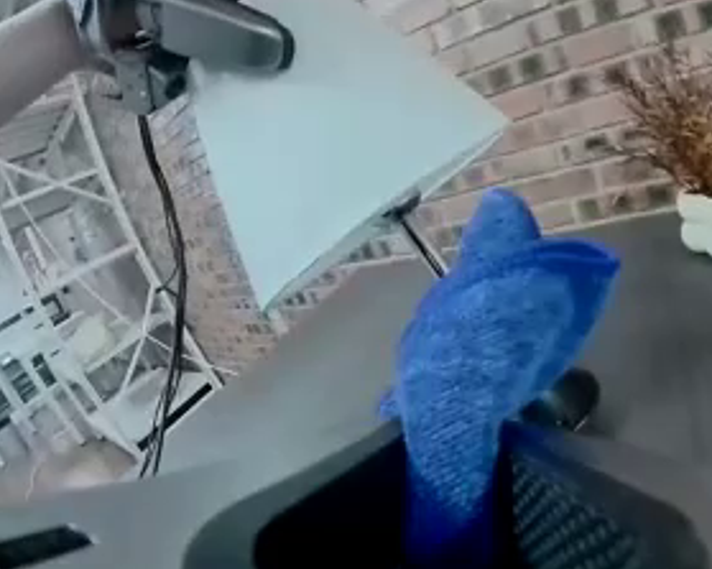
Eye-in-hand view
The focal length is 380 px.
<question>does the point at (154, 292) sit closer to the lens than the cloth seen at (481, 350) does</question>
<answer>Nope</answer>
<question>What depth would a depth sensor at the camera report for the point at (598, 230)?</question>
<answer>54.0 centimeters</answer>
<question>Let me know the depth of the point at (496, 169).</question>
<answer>73.9 centimeters</answer>
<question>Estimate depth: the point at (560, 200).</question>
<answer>68.9 centimeters</answer>
